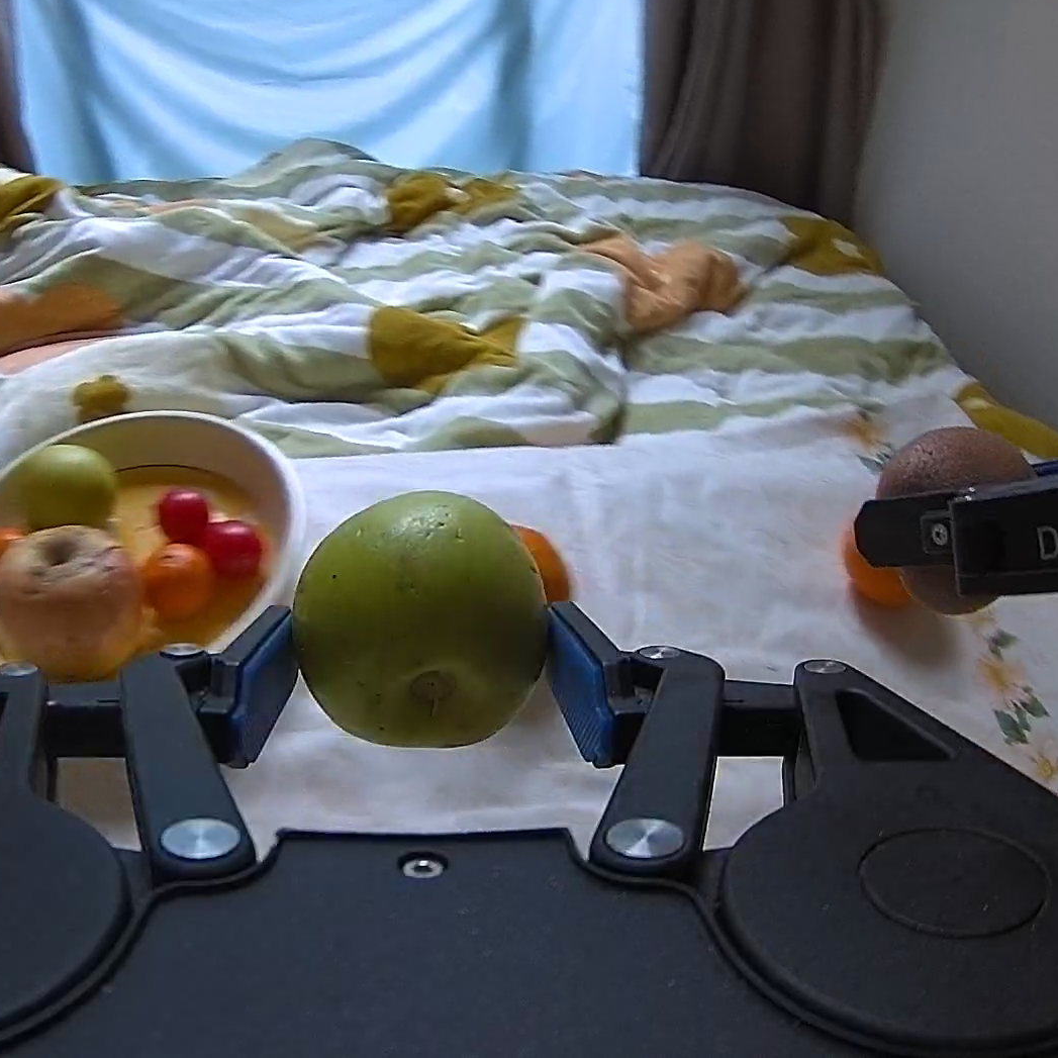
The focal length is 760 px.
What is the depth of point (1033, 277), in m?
0.76
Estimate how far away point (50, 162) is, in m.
1.41
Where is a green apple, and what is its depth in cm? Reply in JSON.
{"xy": [420, 619], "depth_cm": 12.5}
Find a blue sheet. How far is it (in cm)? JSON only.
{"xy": [322, 18], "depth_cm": 129.9}
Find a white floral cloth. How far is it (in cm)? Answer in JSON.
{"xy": [676, 534], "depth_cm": 37.4}
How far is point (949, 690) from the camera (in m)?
0.28
